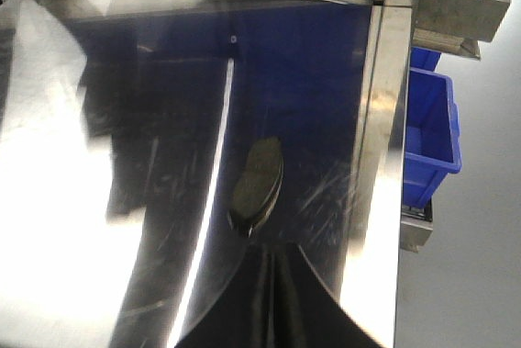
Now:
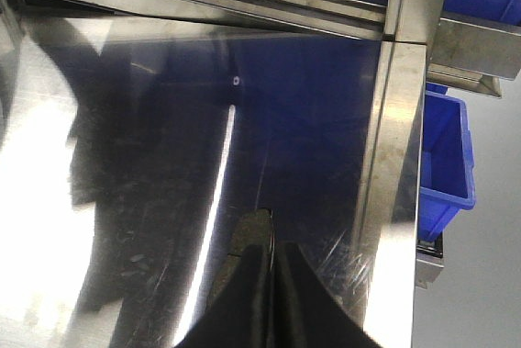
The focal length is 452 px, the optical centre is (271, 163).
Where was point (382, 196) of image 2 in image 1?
[377, 128]
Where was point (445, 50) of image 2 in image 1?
[429, 15]
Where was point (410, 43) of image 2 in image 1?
[397, 7]
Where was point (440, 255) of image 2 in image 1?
[429, 220]
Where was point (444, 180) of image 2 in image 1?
[432, 148]
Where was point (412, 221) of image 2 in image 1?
[400, 148]
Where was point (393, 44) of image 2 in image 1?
[382, 8]
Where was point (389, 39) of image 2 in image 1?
[378, 3]
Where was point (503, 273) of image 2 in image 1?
[489, 240]
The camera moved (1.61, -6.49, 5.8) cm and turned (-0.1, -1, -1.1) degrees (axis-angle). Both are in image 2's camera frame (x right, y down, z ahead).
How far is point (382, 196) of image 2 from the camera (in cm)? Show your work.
Match in image 1: (377, 128)
Lens distortion: small
Without the rotation = (377, 128) rotated by (0.1, 1, 1.1) degrees = (386, 129)
Parallax in y = 129 - 196 = -67 px
Pixels from centre = 129 - 163 = -34 px
Depth = (focal length × move down - pixels from centre × move ahead) / parallax = (452 × (-6.49) - (-34) × 5.8) / (-67) = (-2933.48 - (-197.2)) / (-67) = -2736.28 / (-67) = 40.8 cm
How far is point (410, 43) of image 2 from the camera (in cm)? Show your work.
Match in image 1: (397, 7)
Lens distortion: small
Without the rotation = (397, 7) rotated by (0.1, 1, 1.1) degrees = (409, 8)
Parallax in y = 8 - 43 = -35 px
Pixels from centre = 8 - 163 = -155 px
Depth = (focal length × move down - pixels from centre × move ahead) / parallax = (452 × (-6.49) - (-155) × 5.8) / (-35) = (-2933.48 - (-899)) / (-35) = -2034.48 / (-35) = 58.1 cm
